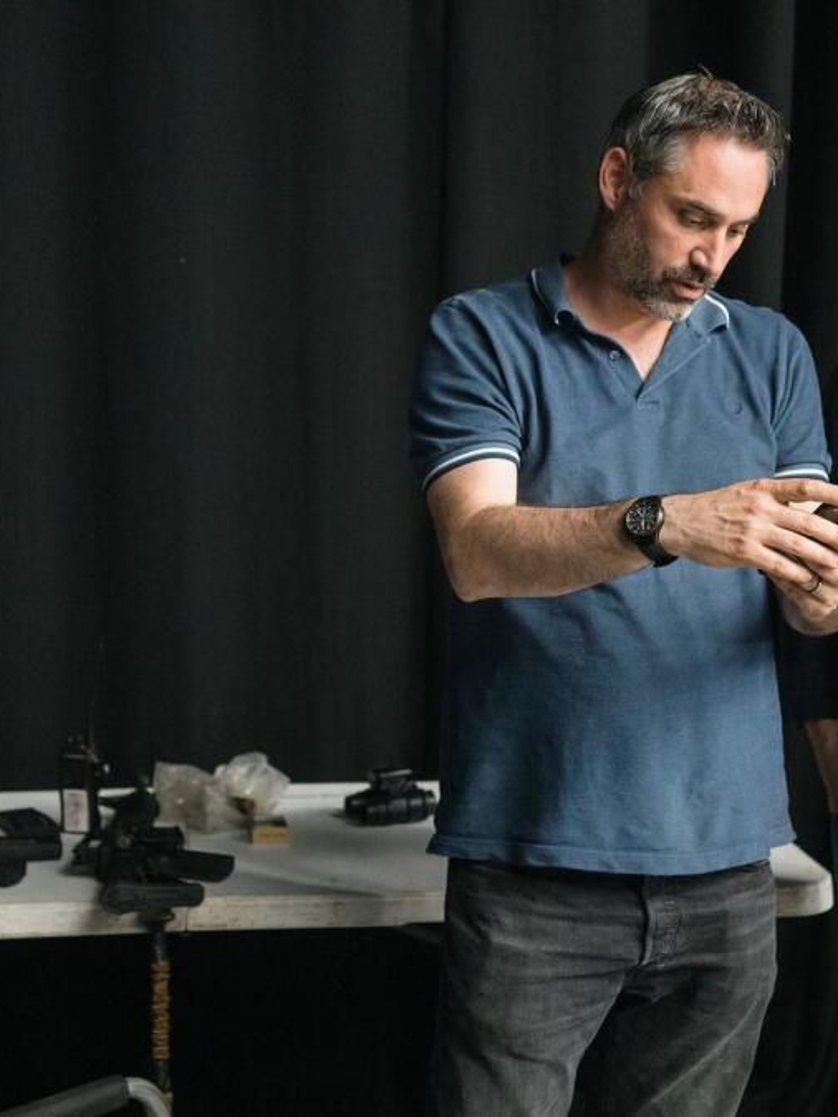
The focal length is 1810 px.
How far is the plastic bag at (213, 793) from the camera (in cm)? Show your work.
Opposite edges: (154, 798), (291, 783)
Real span ≈ 21.5 cm
Span in the image = √((291 - 154)² + (798 - 783)²) = 138 px
Depth = focal length × real span / span in the image = 1810 × 21.5 / 138 = 282.0 cm
